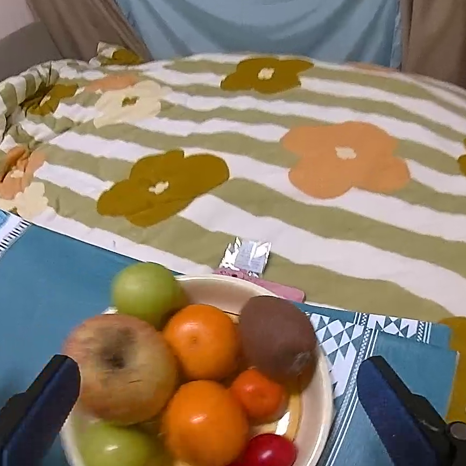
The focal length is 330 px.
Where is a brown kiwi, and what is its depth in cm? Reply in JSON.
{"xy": [279, 341], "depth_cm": 19.8}
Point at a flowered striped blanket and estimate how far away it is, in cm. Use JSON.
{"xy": [393, 196], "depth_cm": 55.8}
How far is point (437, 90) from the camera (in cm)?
72.1
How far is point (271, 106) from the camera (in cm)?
79.3
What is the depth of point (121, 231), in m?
0.633
